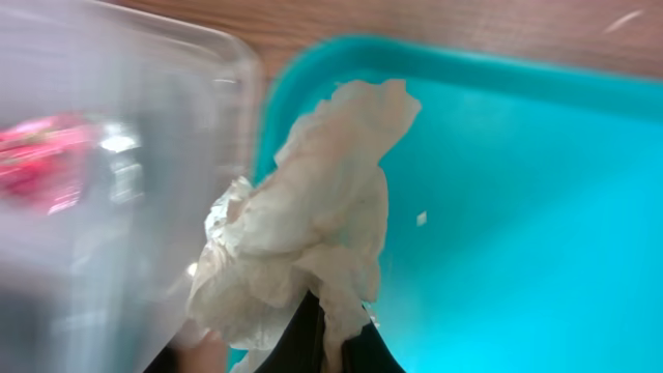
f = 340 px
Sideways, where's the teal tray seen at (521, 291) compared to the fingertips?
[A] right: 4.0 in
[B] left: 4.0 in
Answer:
[A] right: 4.0 in
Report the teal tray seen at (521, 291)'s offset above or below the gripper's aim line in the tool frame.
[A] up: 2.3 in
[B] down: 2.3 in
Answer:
[B] down: 2.3 in
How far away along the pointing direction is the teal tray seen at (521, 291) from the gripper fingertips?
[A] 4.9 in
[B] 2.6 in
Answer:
[B] 2.6 in
